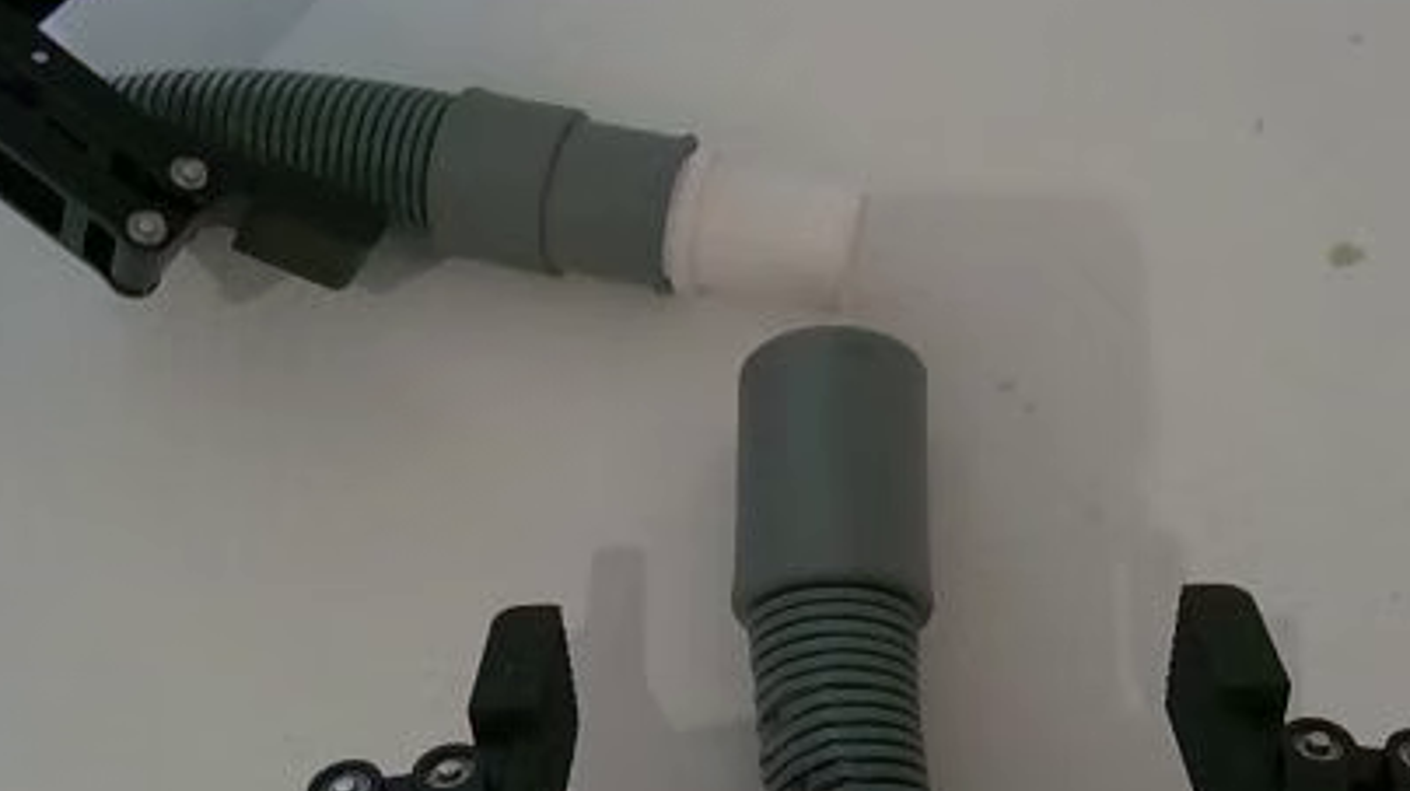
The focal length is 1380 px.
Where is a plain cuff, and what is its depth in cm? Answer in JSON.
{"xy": [834, 456], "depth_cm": 16.7}
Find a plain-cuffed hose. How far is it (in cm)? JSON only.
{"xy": [848, 757], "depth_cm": 14.9}
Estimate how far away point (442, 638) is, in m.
0.189
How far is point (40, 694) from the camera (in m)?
0.190
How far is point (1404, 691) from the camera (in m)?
0.176
